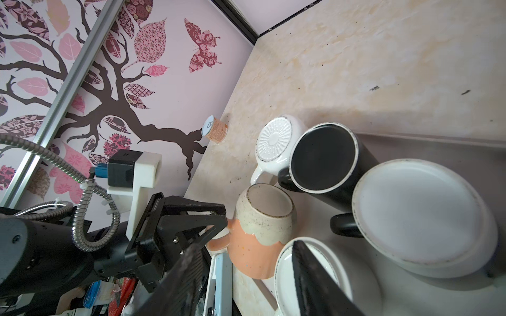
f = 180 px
> To keep the handle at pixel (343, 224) in the shot while discarding one half, right or left, which half goes?
Left.
> Would pushing the speckled cream mug at pixel (261, 226) toward the handle send it rightward in this image?
Yes.
> Would a gripper entering from the right border of the photo reach the black mug at pixel (331, 159) sooner than one entering from the left border?
Yes.
> Imagine wiping the image blank with a sideways stroke beginning at the right border. Does the black mug at pixel (331, 159) vanish ahead of the centre point?
Yes.
> Suppose a sound pulse were emitted from the camera. Which would it hit sooner, the handle or the white mug at pixel (282, 132)?
The handle.
